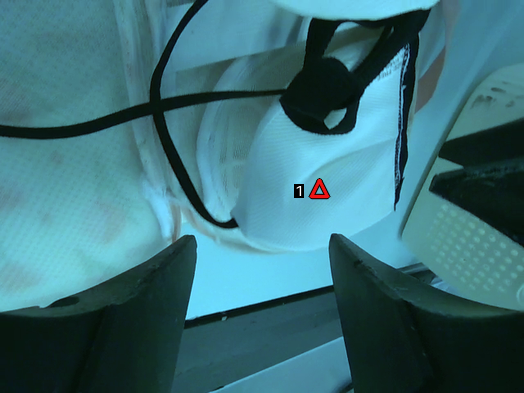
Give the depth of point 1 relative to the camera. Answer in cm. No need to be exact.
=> About 17 centimeters
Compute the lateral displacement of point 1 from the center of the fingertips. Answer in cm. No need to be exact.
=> 3 centimeters to the right
